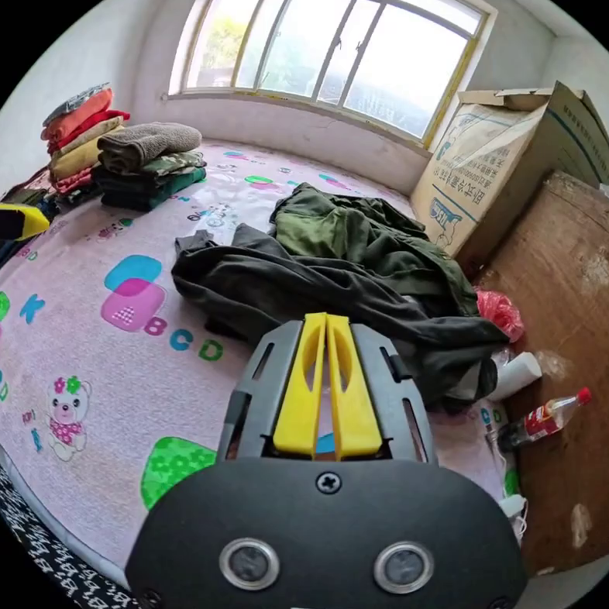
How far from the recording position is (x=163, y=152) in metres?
0.56

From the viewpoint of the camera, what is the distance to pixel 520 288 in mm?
527

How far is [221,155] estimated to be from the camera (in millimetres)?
1311

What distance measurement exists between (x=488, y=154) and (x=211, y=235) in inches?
48.86

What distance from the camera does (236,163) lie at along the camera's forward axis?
3.969ft

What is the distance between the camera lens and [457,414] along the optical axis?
0.41 metres

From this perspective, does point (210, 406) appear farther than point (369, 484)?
Yes

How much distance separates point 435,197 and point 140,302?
59.38 inches

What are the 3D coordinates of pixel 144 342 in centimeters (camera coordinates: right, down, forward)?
(-31.3, 6.9, 35.9)

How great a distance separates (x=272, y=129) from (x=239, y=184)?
3.908 feet

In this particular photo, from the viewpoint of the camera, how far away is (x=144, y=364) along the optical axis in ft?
1.09

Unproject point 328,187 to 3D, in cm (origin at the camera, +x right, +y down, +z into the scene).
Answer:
(13.7, -73.7, 126.3)

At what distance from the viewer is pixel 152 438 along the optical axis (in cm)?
25.6

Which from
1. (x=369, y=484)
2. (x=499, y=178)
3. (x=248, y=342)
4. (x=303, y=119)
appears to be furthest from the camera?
(x=303, y=119)

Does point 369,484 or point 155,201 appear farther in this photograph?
point 155,201

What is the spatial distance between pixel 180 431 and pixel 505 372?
0.78 meters

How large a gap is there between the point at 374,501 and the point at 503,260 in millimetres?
1020

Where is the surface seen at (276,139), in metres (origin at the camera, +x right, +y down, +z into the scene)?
(-0.291, -1.508, 1.679)

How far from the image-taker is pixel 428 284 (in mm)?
522

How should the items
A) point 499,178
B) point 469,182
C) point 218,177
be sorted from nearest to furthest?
point 499,178
point 469,182
point 218,177

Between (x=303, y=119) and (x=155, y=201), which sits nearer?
(x=155, y=201)

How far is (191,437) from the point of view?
0.918ft

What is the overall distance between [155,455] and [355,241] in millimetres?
606
